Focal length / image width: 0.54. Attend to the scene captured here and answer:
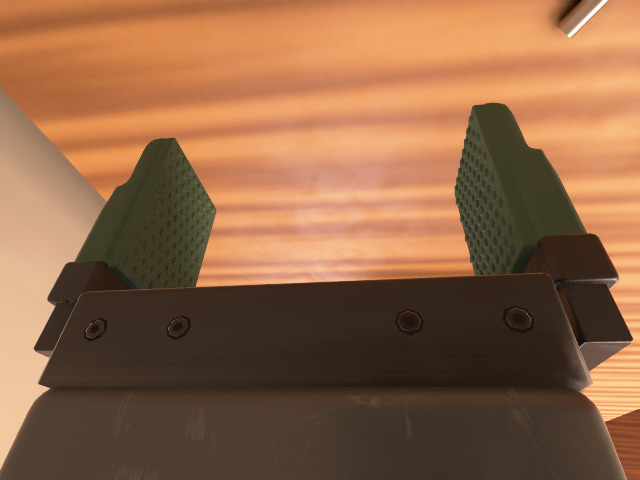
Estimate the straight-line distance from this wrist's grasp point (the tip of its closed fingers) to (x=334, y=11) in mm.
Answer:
71

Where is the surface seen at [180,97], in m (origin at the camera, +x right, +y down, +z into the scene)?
(-0.071, -0.073, 0.183)

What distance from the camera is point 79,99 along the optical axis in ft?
0.611

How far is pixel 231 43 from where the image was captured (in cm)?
16.0

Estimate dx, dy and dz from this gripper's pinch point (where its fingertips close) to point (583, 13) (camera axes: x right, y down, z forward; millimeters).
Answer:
(100, -61, 9)

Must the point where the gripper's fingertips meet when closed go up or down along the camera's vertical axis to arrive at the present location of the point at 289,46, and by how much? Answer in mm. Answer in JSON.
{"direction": "up", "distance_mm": 60}

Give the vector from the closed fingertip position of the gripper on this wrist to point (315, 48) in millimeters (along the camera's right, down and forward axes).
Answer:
(-3, -59, 32)

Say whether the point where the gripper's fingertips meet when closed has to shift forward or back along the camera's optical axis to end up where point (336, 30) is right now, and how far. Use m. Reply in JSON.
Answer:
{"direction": "forward", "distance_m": 0.025}

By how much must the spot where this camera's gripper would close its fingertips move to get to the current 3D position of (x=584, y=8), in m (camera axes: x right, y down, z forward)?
(0.100, -0.062, 0.009)

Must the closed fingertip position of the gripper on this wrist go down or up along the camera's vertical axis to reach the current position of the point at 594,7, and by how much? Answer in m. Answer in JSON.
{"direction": "up", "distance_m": 0.062}

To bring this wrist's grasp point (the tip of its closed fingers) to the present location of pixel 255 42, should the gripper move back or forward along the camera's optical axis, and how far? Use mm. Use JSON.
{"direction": "forward", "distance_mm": 31}

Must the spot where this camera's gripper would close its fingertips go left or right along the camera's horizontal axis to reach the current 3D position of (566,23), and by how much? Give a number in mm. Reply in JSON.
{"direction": "right", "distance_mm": 97}

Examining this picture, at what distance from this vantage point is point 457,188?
0.426 feet

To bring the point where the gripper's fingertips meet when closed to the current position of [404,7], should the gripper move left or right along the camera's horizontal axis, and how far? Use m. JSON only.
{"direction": "right", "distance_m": 0.033}

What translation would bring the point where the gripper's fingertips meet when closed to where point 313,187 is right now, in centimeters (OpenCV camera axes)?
(-0.5, -0.7, 10.2)

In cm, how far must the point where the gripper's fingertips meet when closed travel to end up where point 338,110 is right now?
7.0

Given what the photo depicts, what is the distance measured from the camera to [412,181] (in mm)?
223
